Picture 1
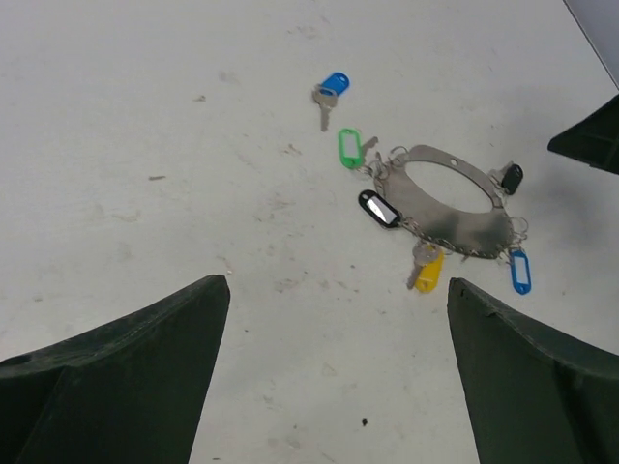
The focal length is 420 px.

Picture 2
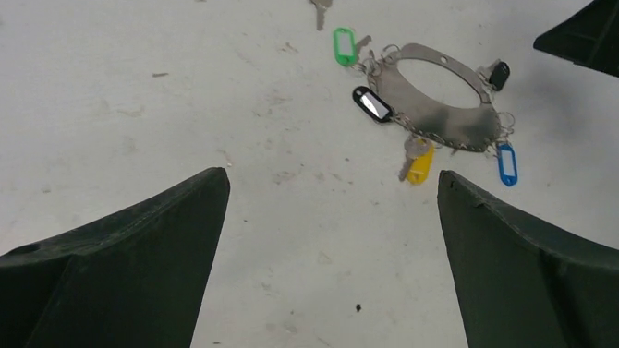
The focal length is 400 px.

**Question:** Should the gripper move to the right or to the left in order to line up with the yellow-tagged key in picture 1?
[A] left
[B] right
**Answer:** B

